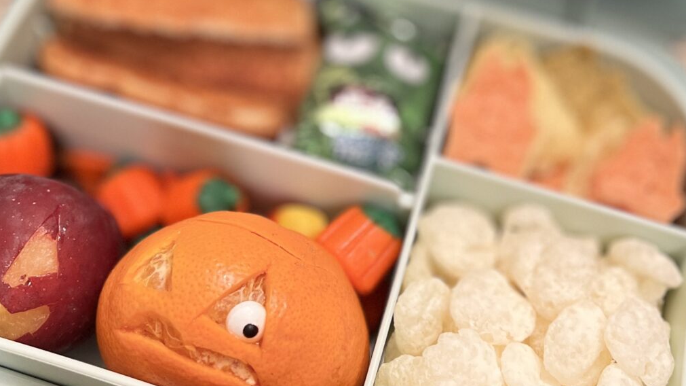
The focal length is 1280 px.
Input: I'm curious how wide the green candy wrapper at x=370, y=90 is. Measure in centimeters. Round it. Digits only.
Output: 5
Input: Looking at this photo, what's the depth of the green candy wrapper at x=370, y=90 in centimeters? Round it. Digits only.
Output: 37
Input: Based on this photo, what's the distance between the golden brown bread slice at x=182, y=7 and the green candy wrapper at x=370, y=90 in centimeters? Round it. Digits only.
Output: 6
